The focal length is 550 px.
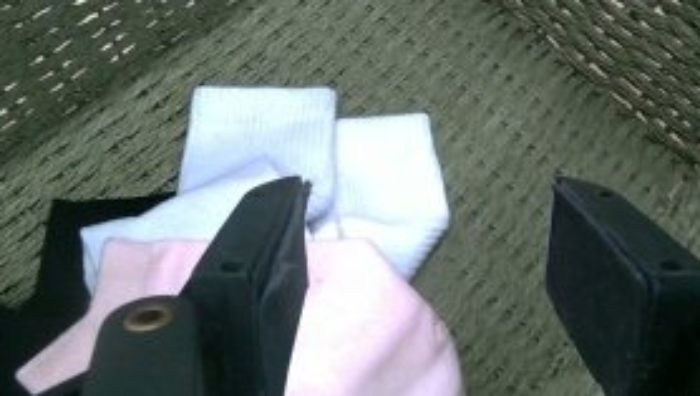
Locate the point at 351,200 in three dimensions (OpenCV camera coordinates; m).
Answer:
(0.001, 0.001, 0.256)

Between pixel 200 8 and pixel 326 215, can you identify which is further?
pixel 200 8

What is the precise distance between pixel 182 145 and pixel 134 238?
0.208ft

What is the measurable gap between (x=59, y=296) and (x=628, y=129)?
0.30m

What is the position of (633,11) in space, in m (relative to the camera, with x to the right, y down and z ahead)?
(0.141, -0.093, 0.262)

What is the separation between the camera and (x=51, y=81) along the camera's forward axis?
0.834 feet

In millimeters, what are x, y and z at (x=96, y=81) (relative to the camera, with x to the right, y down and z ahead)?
(-125, -57, 274)

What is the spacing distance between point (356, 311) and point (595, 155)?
0.17m

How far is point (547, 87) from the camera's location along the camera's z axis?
305 millimetres

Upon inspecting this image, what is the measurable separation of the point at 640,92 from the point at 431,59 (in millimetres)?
115

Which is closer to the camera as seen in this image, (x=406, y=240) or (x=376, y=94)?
(x=406, y=240)

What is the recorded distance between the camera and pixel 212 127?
266 mm

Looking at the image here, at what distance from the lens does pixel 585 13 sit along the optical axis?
0.28 meters

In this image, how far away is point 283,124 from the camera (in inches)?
10.44

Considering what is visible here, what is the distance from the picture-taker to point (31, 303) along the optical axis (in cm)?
23.1

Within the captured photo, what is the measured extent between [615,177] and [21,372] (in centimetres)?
28.3

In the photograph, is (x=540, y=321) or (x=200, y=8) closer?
(x=540, y=321)

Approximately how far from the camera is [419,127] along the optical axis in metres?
0.28

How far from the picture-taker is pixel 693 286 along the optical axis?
0.226 ft

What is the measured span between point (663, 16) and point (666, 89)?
0.136ft

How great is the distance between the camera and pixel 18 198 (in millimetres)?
254
